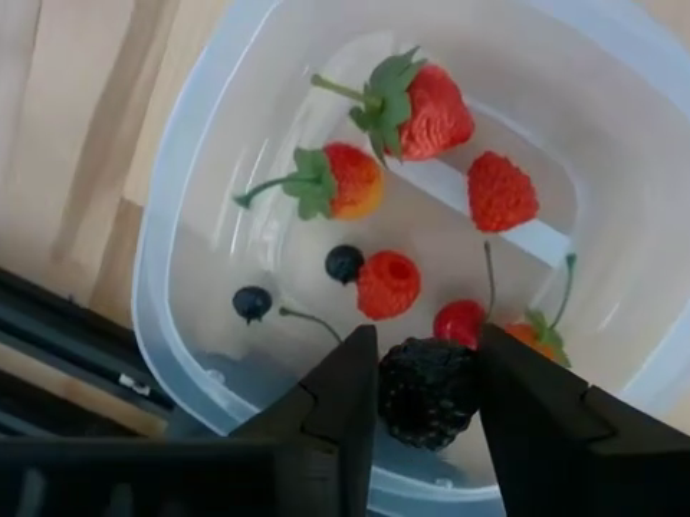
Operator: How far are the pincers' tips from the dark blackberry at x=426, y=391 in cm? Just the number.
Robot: 2.2
